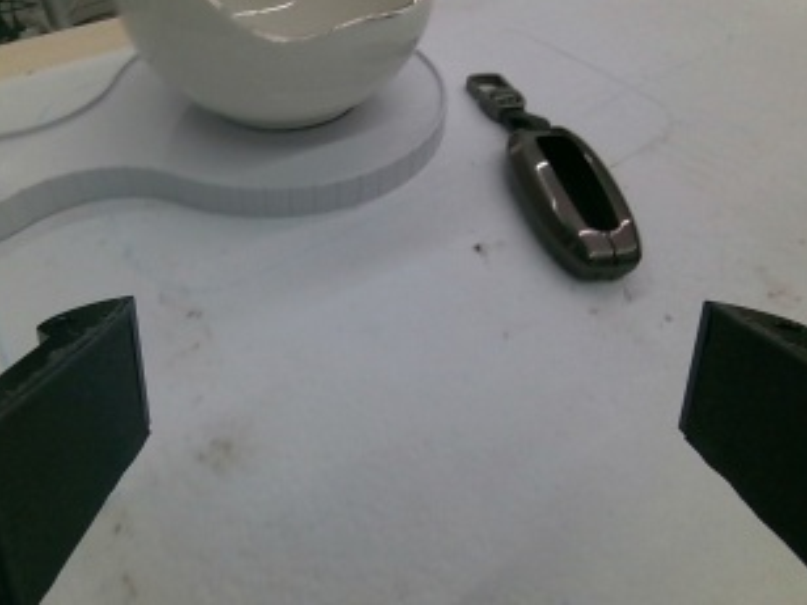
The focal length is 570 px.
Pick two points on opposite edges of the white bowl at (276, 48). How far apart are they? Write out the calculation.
Real size ≈ 11.0 cm
Edges: (140, 52), (412, 52)
Apparent size = 412 − 140 = 272 px
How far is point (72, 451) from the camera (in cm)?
7.4
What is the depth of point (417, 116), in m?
0.274
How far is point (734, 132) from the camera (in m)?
0.299
